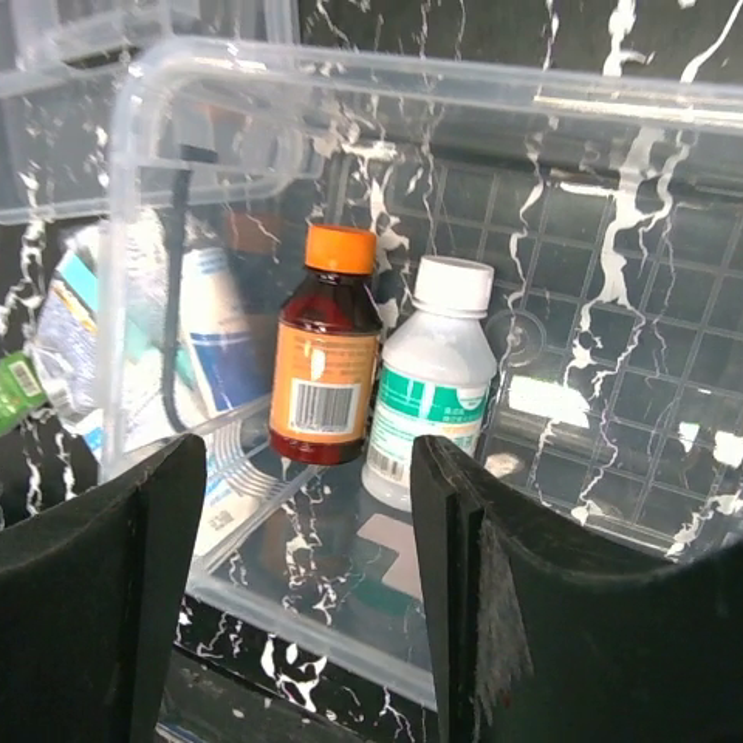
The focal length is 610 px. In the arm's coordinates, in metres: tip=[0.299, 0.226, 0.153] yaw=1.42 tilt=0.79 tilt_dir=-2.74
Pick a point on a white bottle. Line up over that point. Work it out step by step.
White bottle: at (432, 387)
Where the gripper would land: (424, 373)
Offset right in the image ≈ 0.003 m
Offset up in the image ≈ -0.005 m
Image right, in the arm's axes = (cos(yaw), sin(yaw)) = (cos(1.42), sin(1.42)) = (0.150, 0.989)
Image up, in the arm's axes = (-sin(yaw), cos(yaw)) = (-0.989, 0.150)
Move = offset right · image right + offset up · image up = 0.003 · (0.150, 0.989) + (-0.005) · (-0.989, 0.150) = (0.005, 0.002) m
New position = tip + move = (0.299, 0.226) + (0.005, 0.002) = (0.304, 0.228) m
Length of the move = √(0.005² + 0.002²) = 0.005 m
Already lined up (within 0.02 m)? 0.005 < 0.02, so yes
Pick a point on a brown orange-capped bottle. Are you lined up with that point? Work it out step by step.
Brown orange-capped bottle: at (328, 364)
Where the gripper would land: (424, 373)
Offset right in the image ≈ -0.041 m
Offset up in the image ≈ 0.000 m
Image right, in the arm's axes = (cos(yaw), sin(yaw)) = (cos(1.42), sin(1.42)) = (0.150, 0.989)
Image up, in the arm's axes = (-sin(yaw), cos(yaw)) = (-0.989, 0.150)
Move = offset right · image right + offset up · image up = -0.041 · (0.150, 0.989) + 0.000 · (-0.989, 0.150) = (-0.006, -0.041) m
New position = tip + move = (0.299, 0.226) + (-0.006, -0.041) = (0.293, 0.185) m
Length of the move = √((-0.006)² + (-0.041)²) = 0.041 m
Lined up (within 0.02 m)? 0.041 ≥ 0.02, so no
